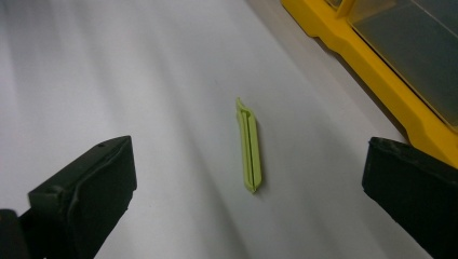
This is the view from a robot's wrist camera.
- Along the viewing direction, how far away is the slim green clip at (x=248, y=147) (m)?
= 0.154
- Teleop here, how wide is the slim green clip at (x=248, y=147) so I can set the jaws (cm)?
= 1.2
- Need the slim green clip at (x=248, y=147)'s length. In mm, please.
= 58
